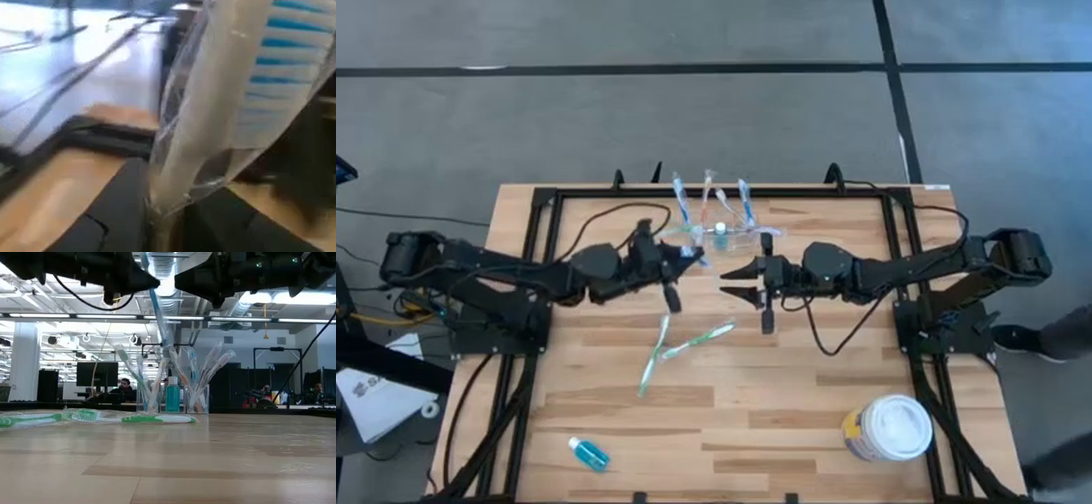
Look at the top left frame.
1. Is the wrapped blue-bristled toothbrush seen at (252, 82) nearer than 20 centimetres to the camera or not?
Yes
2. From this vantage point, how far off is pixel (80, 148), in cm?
67.8 centimetres
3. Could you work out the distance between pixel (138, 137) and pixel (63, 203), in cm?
18.7 centimetres
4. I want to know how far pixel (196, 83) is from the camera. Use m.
0.073 metres
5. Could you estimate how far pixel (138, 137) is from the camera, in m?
0.698 metres
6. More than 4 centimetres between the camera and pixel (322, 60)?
Yes
